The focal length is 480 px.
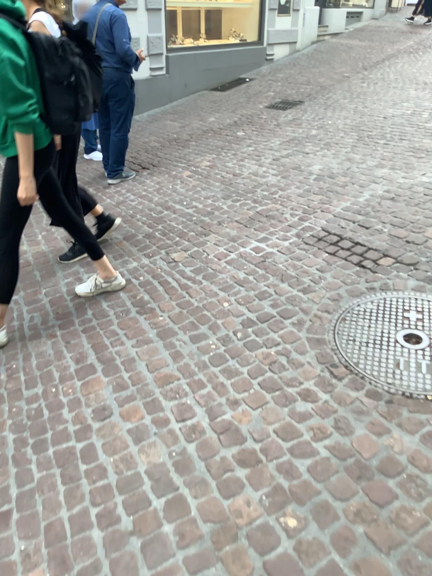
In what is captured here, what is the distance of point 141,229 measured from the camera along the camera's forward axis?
3531 mm

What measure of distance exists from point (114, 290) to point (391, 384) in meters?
1.57

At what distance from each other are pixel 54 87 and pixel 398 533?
6.91 ft

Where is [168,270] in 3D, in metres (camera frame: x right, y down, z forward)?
(-0.29, -0.07, 2.97)

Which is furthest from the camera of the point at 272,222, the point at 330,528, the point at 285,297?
the point at 272,222

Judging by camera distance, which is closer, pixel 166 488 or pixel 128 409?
pixel 166 488

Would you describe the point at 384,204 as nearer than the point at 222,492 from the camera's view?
No

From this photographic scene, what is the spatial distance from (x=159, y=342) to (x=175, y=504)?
2.95 ft

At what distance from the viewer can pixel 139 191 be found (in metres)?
4.28

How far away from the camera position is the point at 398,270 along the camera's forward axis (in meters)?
2.74

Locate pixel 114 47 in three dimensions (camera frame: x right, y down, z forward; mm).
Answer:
(-837, -1956, 3969)

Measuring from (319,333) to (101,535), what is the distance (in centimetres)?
131

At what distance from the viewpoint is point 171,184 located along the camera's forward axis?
14.3 feet

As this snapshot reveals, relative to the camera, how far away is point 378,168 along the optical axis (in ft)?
13.5

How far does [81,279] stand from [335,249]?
1.58 meters

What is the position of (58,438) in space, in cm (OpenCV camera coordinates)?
(-61, 61, 186)

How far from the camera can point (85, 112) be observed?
2152 millimetres

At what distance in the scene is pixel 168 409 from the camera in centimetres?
195

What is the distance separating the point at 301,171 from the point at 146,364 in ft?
8.92

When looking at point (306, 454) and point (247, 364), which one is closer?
point (306, 454)

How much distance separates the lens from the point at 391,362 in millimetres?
2100

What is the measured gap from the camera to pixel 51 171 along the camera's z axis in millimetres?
2248

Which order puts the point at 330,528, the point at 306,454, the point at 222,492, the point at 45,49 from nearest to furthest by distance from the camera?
the point at 330,528
the point at 222,492
the point at 306,454
the point at 45,49
